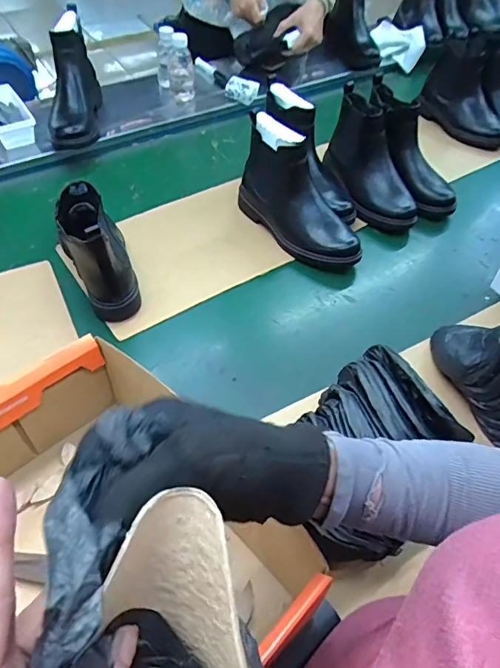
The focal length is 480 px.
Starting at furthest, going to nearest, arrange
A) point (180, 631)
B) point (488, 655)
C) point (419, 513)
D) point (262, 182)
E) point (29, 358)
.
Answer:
point (262, 182)
point (29, 358)
point (419, 513)
point (180, 631)
point (488, 655)

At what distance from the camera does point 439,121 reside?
1.171 m

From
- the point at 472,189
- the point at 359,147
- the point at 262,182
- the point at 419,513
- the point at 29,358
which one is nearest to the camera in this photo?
the point at 419,513

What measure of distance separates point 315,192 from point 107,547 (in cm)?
71.8

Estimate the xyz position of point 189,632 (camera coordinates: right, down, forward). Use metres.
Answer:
(-0.027, 0.134, 0.215)

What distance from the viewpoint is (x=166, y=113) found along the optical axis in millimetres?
1168

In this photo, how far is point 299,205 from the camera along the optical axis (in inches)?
32.12

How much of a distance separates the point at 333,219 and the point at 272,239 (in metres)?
0.114

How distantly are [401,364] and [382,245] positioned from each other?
15.04 inches

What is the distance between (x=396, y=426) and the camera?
0.505 metres

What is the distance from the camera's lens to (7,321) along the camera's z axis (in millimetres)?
726

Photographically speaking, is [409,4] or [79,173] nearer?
[79,173]

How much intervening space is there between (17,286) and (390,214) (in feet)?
2.175

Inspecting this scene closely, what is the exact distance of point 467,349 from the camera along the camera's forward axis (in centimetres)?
62.5

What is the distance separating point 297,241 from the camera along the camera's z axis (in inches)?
32.26

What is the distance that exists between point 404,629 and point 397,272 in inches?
26.84

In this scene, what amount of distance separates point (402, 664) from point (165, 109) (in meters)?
1.198

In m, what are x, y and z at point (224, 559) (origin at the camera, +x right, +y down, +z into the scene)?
(-0.011, 0.094, 0.199)

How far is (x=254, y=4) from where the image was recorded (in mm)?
1143

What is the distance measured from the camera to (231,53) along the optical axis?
4.042ft

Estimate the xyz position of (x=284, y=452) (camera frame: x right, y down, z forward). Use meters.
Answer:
(0.019, 0.064, 0.259)

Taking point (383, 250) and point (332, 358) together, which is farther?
point (383, 250)

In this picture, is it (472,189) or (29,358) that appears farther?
(472,189)
